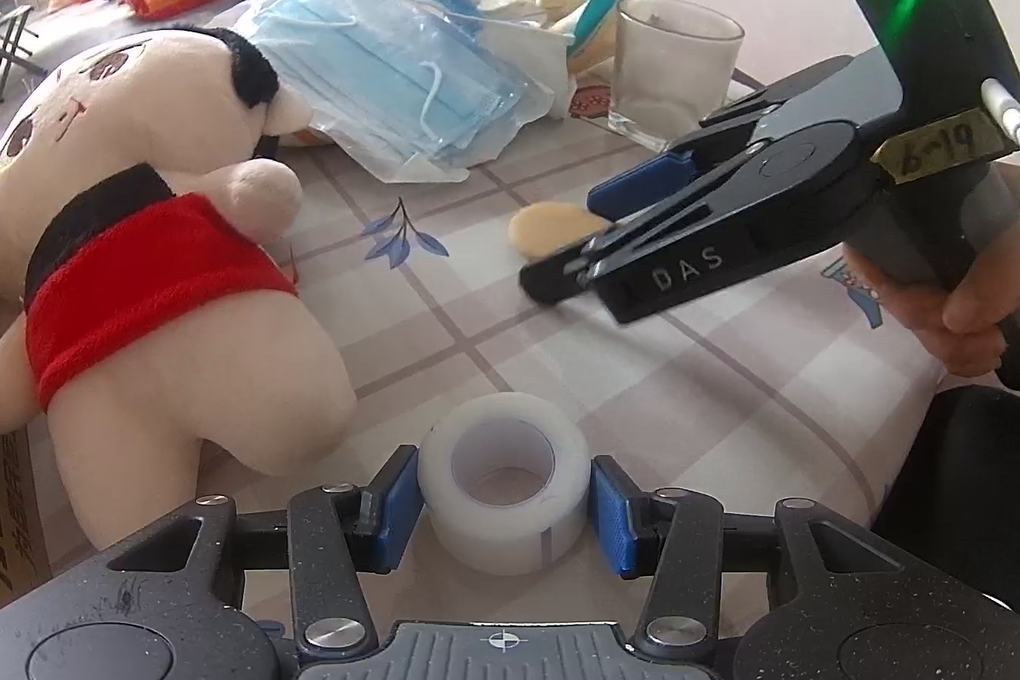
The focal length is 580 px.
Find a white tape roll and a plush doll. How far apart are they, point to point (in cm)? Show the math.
White tape roll: pixel (498, 432), depth ≈ 14.1 cm
Plush doll: pixel (135, 199), depth ≈ 14.2 cm
Gap across the image ≈ 12.5 cm
Depth gap = 14.2 - 14.1 = 0.1 cm
Total distance = sqrt(gap across the image^2 + depth gap^2) = sqrt(12.5^2 + 0.1^2) = 12.5 cm
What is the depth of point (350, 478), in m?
0.171
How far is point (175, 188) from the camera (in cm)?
15.0
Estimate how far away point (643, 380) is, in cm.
19.8
